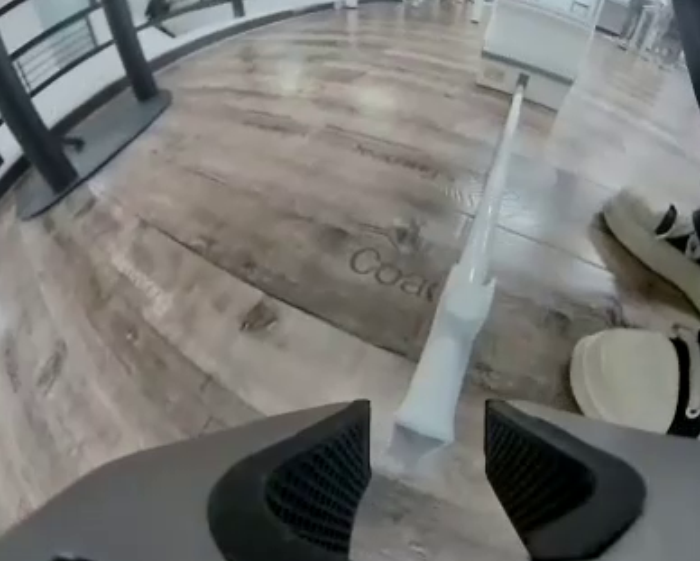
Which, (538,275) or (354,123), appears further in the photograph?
(354,123)

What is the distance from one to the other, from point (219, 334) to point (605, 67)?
200.4 cm

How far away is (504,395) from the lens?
0.200 m

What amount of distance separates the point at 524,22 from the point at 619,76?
1158 mm

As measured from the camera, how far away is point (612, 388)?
0.147 m

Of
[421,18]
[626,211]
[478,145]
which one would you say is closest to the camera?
[626,211]

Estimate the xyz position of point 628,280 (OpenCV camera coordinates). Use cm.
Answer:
(34.2, 0.4, 22.7)

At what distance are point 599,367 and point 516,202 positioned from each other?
0.241 meters

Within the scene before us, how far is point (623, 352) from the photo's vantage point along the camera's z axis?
0.154 metres

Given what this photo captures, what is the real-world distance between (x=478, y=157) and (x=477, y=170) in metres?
0.036

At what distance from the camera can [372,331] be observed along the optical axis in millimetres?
250

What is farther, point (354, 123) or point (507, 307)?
point (354, 123)

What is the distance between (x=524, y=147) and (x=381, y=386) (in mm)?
459

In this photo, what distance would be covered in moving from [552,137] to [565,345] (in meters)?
0.445

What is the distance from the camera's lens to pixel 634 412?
129 mm

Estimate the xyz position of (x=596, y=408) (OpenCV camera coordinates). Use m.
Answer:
(0.191, 0.111, 0.151)

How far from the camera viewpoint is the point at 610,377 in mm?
152

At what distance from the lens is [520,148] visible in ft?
1.249

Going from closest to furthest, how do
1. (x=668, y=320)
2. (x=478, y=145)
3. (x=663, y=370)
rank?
1. (x=663, y=370)
2. (x=668, y=320)
3. (x=478, y=145)

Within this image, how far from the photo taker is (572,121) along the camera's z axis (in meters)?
0.439

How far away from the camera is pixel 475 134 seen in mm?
409

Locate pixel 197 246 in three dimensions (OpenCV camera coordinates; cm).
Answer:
(-19.1, -4.0, 33.7)
